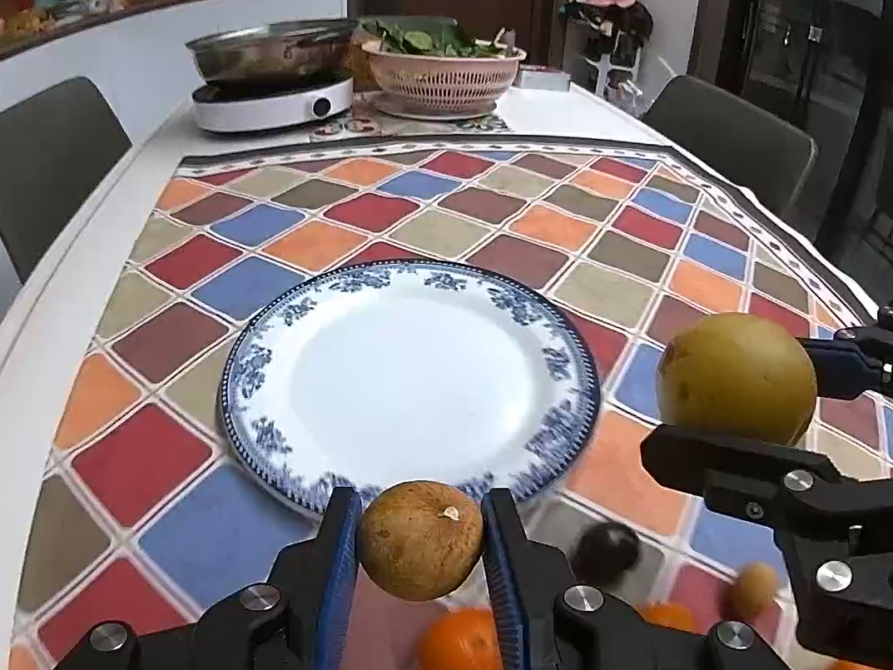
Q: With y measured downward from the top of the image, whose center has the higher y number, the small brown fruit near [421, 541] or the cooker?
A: the small brown fruit
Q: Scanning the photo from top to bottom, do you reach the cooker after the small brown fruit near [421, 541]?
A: no
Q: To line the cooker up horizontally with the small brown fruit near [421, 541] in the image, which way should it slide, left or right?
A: right
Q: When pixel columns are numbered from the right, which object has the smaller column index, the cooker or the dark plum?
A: the dark plum
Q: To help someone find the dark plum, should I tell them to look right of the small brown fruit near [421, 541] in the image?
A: yes
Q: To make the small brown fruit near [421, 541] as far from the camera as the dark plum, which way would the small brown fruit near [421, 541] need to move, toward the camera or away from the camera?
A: away from the camera
